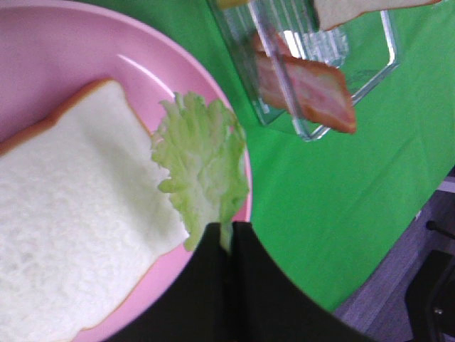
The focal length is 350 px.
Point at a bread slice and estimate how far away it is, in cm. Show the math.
Location: (87, 221)
Endpoints: (93, 83), (93, 325)
Size in pixels = 325 - 83 = 242 px
True size ~ 12.6 cm
Distance from the camera = focal length * true size / size in pixels = 350 * 12.6 / 242 = 18.2 cm
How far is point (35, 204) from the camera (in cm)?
16.2
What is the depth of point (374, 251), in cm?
40.5
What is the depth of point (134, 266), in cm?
19.5
